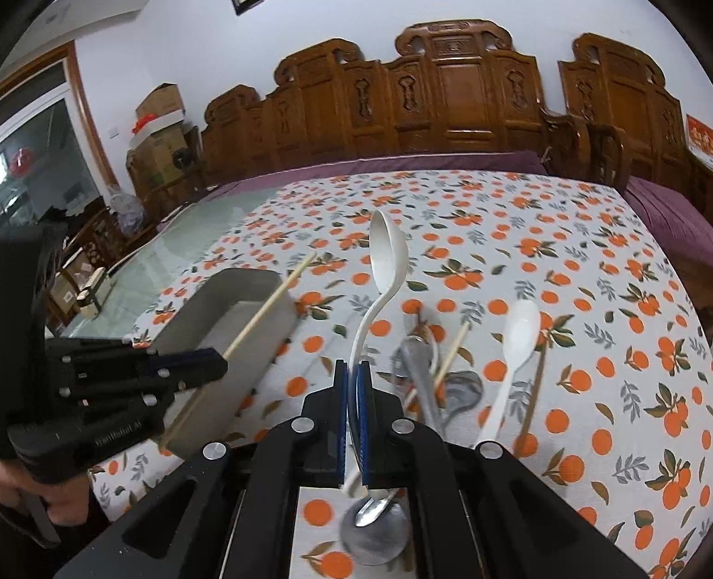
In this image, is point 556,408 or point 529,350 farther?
point 529,350

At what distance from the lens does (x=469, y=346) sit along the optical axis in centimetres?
22.7

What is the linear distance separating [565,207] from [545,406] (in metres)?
0.371

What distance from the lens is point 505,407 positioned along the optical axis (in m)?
0.175

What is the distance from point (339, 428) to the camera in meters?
0.080

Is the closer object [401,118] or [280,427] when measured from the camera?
[280,427]

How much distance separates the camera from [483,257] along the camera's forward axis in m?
0.313

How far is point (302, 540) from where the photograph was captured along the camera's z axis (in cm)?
13.0

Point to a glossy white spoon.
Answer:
(385, 253)

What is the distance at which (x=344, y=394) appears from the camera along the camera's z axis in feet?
0.316

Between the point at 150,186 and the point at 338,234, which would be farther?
the point at 150,186

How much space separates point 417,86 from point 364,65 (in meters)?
0.285

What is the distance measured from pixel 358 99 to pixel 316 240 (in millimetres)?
1087

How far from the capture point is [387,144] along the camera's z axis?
117.7 centimetres

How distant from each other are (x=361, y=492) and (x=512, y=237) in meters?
0.339

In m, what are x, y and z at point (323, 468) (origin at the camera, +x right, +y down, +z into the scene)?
(-0.009, 0.049, 0.066)

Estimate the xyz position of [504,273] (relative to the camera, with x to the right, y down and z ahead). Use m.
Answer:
(0.165, -0.019, 0.284)

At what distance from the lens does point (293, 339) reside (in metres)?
0.283
